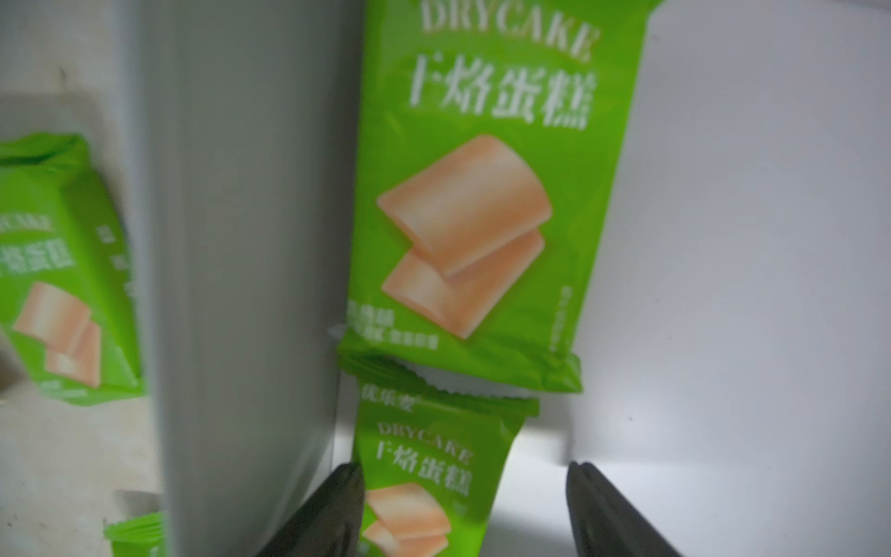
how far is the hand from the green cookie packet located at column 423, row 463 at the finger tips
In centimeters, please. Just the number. 1.6
